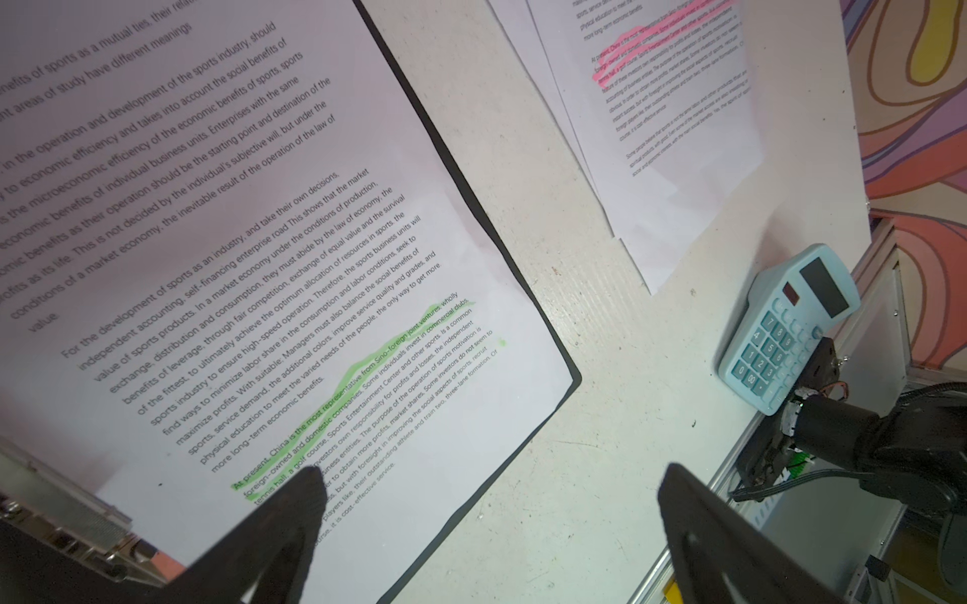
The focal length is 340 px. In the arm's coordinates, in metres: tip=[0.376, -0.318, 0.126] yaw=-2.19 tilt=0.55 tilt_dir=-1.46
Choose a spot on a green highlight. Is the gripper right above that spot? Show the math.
Green highlight: at (360, 370)
Going straight down, the gripper lands at: (400, 372)
Offset right in the picture ≈ -0.022 m
Offset up in the picture ≈ 0.004 m
Picture right, in the arm's axes = (cos(yaw), sin(yaw)) = (cos(-2.19), sin(-2.19)) = (-0.580, -0.814)
Picture up, in the arm's axes = (-sin(yaw), cos(yaw)) = (0.814, -0.580)
Move = offset right * picture right + offset up * picture up = -0.022 * (-0.580, -0.814) + 0.004 * (0.814, -0.580) = (0.016, 0.016) m
New position = tip + move = (0.376, -0.318) + (0.016, 0.016) = (0.392, -0.302) m
Distance to move = sqrt(0.016^2 + 0.016^2) = 0.023 m
Lined up (within 0.02 m)? 0.023 >= 0.02, so no
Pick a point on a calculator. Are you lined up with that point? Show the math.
Calculator: at (804, 294)
Going straight down, the gripper lands at: (400, 372)
Offset right in the picture ≈ 0.385 m
Offset up in the picture ≈ 0.026 m
Picture right, in the arm's axes = (cos(yaw), sin(yaw)) = (cos(-2.19), sin(-2.19)) = (-0.580, -0.814)
Picture up, in the arm's axes = (-sin(yaw), cos(yaw)) = (0.814, -0.580)
Move = offset right * picture right + offset up * picture up = 0.385 * (-0.580, -0.814) + 0.026 * (0.814, -0.580) = (-0.202, -0.328) m
New position = tip + move = (0.376, -0.318) + (-0.202, -0.328) = (0.174, -0.646) m
Distance to move = sqrt((-0.202)^2 + (-0.328)^2) = 0.385 m
Lined up (within 0.02 m)? 0.385 >= 0.02, so no
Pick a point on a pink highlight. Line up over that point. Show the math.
Pink highlight: at (622, 47)
Going straight down, the gripper lands at: (400, 372)
Offset right in the picture ≈ 0.156 m
Offset up in the picture ≈ 0.196 m
Picture right, in the arm's axes = (cos(yaw), sin(yaw)) = (cos(-2.19), sin(-2.19)) = (-0.580, -0.814)
Picture up, in the arm's axes = (-sin(yaw), cos(yaw)) = (0.814, -0.580)
Move = offset right * picture right + offset up * picture up = 0.156 * (-0.580, -0.814) + 0.196 * (0.814, -0.580) = (0.069, -0.241) m
New position = tip + move = (0.376, -0.318) + (0.069, -0.241) = (0.445, -0.559) m
Distance to move = sqrt(0.069^2 + (-0.241)^2) = 0.251 m
Lined up already (within 0.02 m)? 0.251 >= 0.02, so no
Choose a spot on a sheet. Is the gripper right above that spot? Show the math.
Sheet: at (649, 70)
Going straight down, the gripper lands at: (400, 372)
Offset right in the picture ≈ 0.183 m
Offset up in the picture ≈ 0.187 m
Picture right, in the arm's axes = (cos(yaw), sin(yaw)) = (cos(-2.19), sin(-2.19)) = (-0.580, -0.814)
Picture up, in the arm's axes = (-sin(yaw), cos(yaw)) = (0.814, -0.580)
Move = offset right * picture right + offset up * picture up = 0.183 * (-0.580, -0.814) + 0.187 * (0.814, -0.580) = (0.046, -0.257) m
New position = tip + move = (0.376, -0.318) + (0.046, -0.257) = (0.422, -0.575) m
Distance to move = sqrt(0.046^2 + (-0.257)^2) = 0.261 m
Lined up (within 0.02 m)? 0.261 >= 0.02, so no
